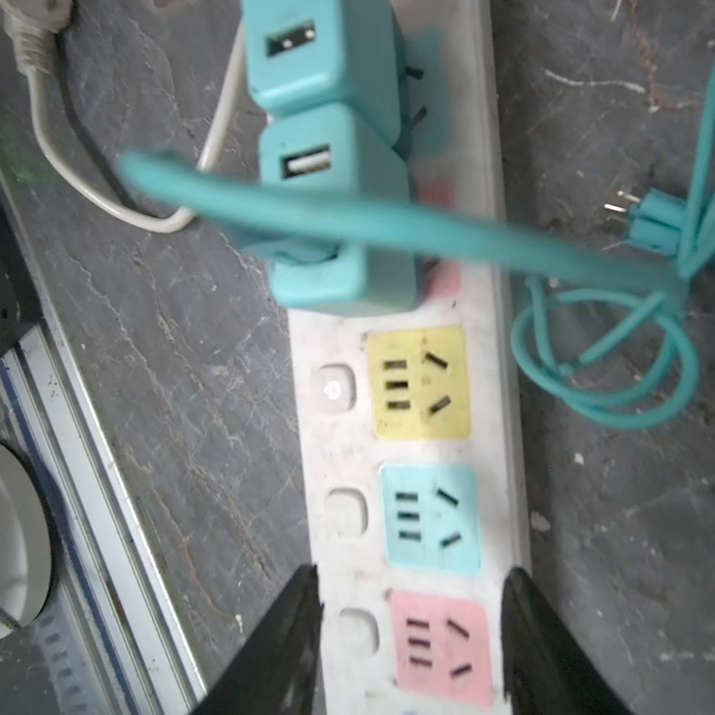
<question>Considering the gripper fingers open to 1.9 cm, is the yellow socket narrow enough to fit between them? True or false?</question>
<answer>false</answer>
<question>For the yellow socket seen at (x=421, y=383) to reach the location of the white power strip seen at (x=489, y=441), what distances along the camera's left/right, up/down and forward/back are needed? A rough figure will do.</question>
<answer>2 cm to the right, then 2 cm down, then 1 cm back</answer>
